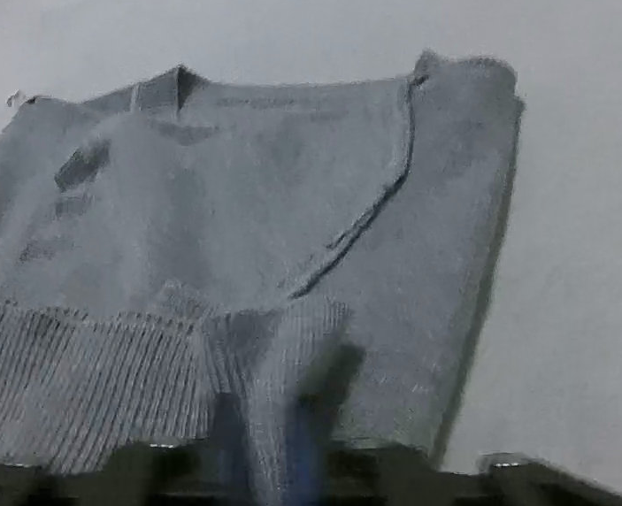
How far does the camera sit from the sweater at (235,193) (cm)? Digits only.
27.1
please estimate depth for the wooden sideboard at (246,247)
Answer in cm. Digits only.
Not visible
